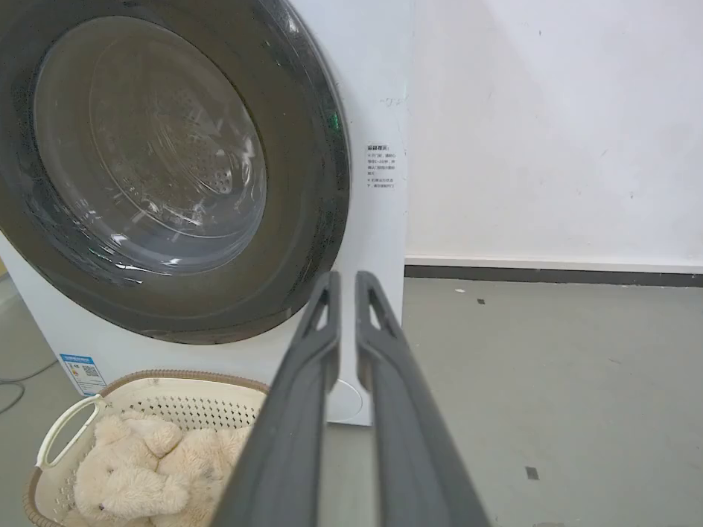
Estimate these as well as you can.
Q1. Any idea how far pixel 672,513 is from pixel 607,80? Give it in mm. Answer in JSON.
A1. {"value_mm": 795}

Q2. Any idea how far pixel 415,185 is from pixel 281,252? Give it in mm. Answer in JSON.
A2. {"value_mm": 562}

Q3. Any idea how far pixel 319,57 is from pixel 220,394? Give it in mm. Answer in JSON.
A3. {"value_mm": 491}

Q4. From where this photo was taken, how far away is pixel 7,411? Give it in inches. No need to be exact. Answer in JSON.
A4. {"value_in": 27}

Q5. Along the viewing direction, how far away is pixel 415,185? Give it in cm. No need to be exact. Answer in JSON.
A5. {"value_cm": 91}

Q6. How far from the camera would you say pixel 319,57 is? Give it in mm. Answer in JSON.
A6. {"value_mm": 321}

